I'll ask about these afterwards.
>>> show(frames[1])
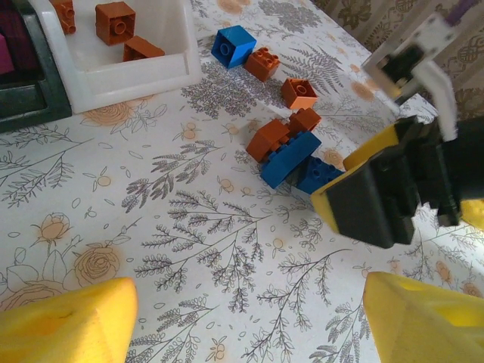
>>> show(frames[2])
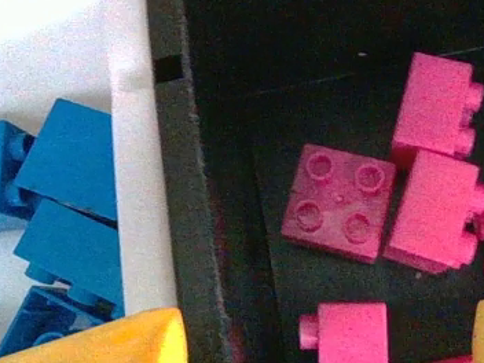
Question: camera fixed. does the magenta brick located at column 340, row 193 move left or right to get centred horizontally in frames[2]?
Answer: Left

